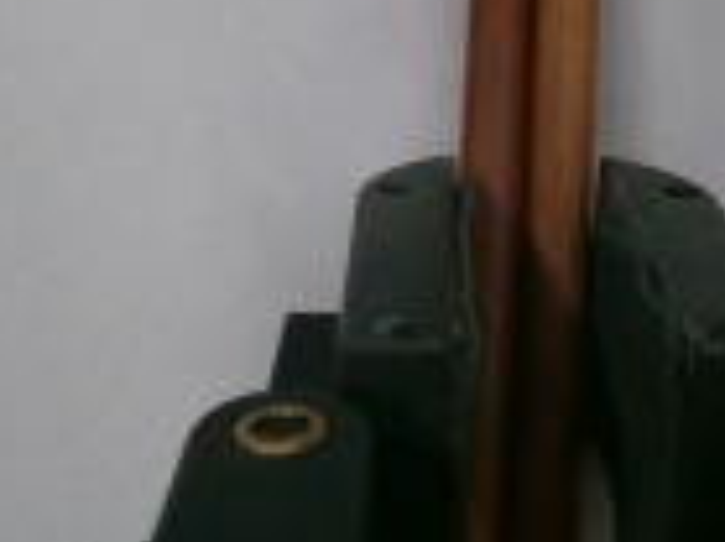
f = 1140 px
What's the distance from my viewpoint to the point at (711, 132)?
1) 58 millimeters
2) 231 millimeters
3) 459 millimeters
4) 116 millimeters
4
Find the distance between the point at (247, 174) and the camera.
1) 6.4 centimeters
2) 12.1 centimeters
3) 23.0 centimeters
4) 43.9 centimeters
2
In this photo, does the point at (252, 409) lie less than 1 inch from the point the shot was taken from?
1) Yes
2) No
2
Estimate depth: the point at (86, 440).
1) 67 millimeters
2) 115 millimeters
2
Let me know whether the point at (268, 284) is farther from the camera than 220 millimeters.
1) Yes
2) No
2
